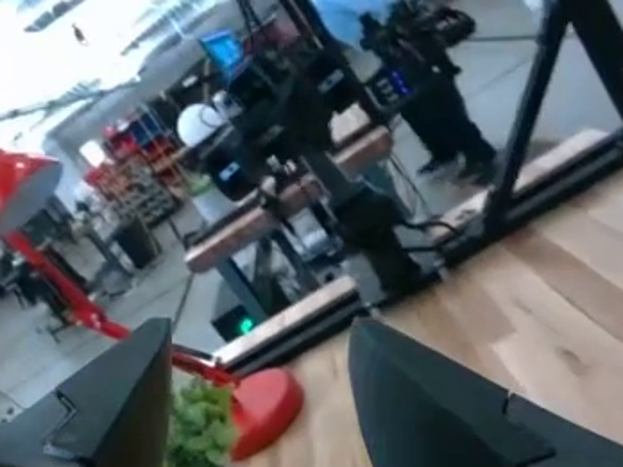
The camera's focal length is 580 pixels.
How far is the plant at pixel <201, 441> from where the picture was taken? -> The plant at pixel <201, 441> sits about 58.0 cm away.
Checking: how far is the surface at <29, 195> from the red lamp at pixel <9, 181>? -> roughly 4.0 cm
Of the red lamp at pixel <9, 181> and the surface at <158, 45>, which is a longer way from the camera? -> The surface at <158, 45> is further.
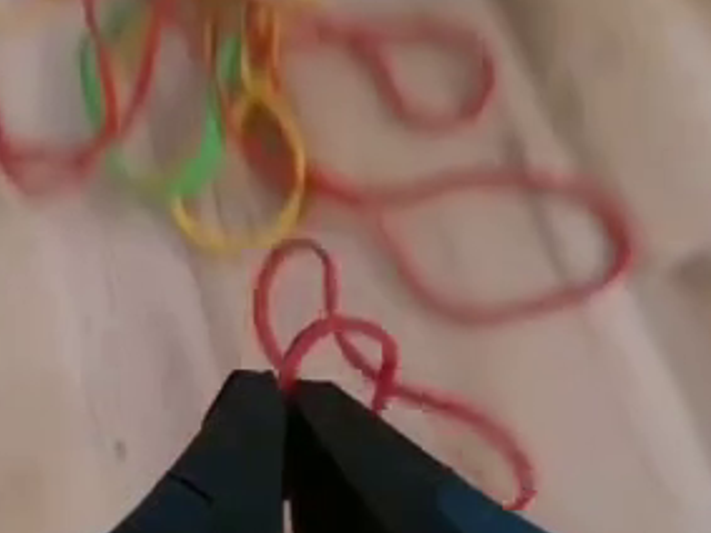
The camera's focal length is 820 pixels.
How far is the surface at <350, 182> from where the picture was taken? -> The surface at <350, 182> sits about 20.3 cm away.
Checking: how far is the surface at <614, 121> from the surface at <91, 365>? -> roughly 13.7 cm
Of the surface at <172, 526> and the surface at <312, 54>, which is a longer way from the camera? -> The surface at <312, 54> is further.
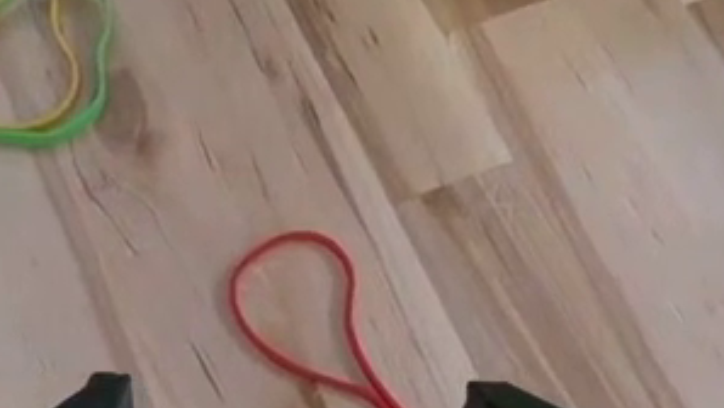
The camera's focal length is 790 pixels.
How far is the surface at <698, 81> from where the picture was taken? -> The surface at <698, 81> sits about 28.4 cm away.
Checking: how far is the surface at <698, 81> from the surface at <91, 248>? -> roughly 20.4 cm
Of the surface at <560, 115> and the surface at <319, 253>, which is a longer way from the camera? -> The surface at <560, 115> is further.
